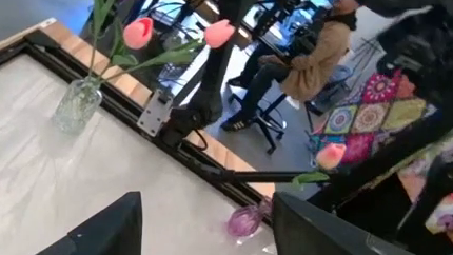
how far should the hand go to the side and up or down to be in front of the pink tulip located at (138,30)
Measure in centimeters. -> left 5.6, up 5.1
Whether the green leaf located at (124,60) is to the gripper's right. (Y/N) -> N
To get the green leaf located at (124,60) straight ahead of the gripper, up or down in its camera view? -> up
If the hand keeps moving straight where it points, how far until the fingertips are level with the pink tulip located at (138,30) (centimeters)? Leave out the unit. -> 32.8
